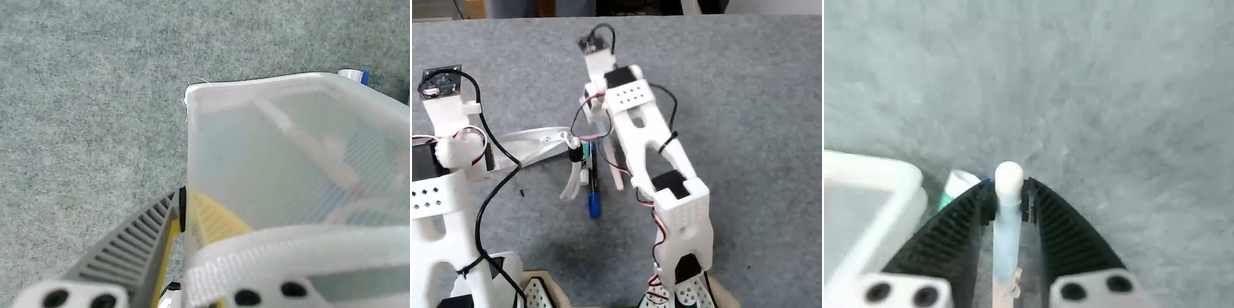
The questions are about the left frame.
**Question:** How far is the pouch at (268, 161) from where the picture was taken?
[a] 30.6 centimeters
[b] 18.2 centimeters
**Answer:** b

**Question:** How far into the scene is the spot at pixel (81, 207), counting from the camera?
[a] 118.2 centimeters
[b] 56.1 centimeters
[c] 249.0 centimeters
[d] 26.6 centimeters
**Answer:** d

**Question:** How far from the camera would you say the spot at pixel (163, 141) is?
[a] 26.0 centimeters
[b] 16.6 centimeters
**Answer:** a

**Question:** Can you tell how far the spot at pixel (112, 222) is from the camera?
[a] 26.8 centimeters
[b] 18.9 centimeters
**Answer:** a

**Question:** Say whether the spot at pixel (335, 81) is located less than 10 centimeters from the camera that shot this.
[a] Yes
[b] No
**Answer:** b

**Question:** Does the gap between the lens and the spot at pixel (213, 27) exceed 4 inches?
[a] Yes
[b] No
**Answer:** a

